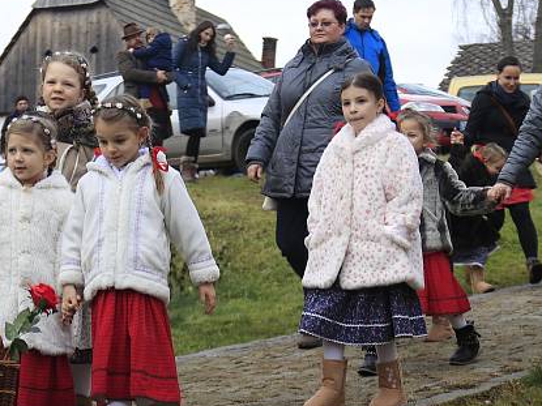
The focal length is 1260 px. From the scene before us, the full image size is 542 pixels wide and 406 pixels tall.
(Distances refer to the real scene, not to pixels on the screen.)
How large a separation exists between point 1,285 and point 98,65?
31.0m

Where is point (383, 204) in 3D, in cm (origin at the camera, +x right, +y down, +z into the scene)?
(57, 1, 642)

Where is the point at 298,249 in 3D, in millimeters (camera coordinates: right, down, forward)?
(180, 309, 8267)

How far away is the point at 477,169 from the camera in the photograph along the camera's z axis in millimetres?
11218

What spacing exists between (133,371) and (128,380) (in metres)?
0.07

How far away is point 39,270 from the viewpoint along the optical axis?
584 centimetres

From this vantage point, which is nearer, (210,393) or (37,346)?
(37,346)

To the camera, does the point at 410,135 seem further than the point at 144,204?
Yes

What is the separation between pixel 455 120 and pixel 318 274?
15083mm

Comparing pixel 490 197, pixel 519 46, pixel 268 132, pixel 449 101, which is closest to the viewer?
pixel 490 197

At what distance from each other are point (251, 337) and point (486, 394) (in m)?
3.79

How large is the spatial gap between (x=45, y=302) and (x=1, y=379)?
0.90 m

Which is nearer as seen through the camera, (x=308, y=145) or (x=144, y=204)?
(x=144, y=204)

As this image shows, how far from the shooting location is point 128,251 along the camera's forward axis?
5.49m

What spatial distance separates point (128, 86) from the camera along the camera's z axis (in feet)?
52.1

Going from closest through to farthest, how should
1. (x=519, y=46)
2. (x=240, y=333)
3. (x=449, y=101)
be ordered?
(x=240, y=333), (x=449, y=101), (x=519, y=46)

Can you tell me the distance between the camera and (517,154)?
7153 millimetres

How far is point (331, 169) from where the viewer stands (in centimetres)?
663

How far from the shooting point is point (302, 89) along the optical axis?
821 centimetres

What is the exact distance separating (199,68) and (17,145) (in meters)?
10.4

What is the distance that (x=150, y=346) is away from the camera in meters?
5.38

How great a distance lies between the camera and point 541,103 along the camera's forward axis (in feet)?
23.6

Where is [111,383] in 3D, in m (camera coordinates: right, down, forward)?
(-0.68, 0.77, 5.36)
